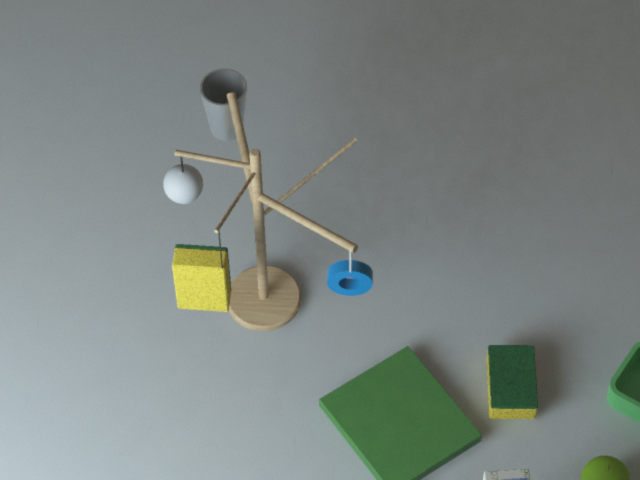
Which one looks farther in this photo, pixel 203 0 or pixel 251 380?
pixel 203 0

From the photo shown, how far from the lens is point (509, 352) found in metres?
2.750

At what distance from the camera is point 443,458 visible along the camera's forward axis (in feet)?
8.758

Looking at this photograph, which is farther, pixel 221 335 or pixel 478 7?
pixel 478 7

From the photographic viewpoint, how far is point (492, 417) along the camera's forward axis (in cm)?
272.4

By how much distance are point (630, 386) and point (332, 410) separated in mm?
451

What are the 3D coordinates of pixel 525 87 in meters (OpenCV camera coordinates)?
(0.346, -0.257, 3.084)

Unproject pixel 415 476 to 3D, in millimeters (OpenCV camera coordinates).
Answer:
(138, 343, 2654)

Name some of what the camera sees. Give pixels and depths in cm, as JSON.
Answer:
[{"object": "sponge", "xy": [512, 382], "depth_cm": 272.1}]

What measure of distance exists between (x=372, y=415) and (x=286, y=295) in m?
0.251

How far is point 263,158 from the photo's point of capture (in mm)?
3004

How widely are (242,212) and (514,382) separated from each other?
0.535m

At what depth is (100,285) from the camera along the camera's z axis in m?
2.867

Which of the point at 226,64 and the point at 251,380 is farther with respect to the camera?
the point at 226,64

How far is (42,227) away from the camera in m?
2.930

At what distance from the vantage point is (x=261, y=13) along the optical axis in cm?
318.1

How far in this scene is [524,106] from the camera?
306.1 centimetres

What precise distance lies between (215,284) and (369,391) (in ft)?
1.018
